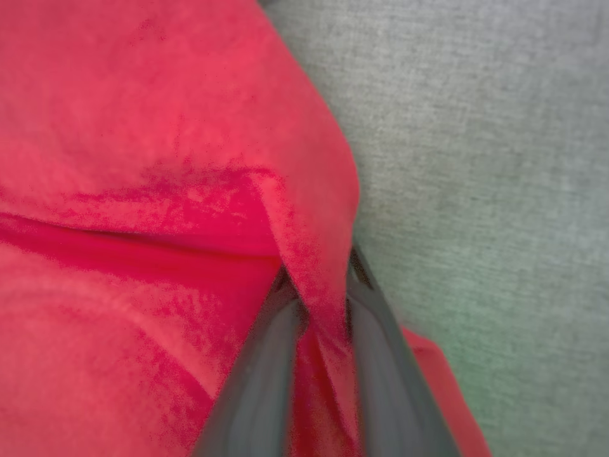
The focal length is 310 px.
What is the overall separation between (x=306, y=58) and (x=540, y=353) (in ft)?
0.367

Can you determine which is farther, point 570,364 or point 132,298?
point 132,298

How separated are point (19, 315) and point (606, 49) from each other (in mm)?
204

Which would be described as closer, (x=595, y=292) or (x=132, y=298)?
(x=595, y=292)

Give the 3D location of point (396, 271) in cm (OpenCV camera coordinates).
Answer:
(2.8, 1.3, 9.1)

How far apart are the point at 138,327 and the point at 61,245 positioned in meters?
0.041

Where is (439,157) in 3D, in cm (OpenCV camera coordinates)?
(3.8, -2.0, 8.6)

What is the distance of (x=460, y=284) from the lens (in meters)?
0.088

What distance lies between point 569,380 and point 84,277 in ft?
0.521

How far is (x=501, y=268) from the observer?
85 mm

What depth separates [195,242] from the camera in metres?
0.102

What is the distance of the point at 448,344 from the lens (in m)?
0.091

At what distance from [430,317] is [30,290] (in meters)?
0.135

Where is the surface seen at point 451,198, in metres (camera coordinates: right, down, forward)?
(0.042, -0.009, 0.086)

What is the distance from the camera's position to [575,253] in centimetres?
8.1

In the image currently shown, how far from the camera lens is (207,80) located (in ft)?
0.285

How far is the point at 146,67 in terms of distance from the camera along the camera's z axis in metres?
0.090

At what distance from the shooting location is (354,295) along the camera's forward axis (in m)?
0.076

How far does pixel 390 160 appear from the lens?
0.291ft

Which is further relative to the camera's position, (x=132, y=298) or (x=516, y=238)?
(x=132, y=298)

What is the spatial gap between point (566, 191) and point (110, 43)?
13.8 cm
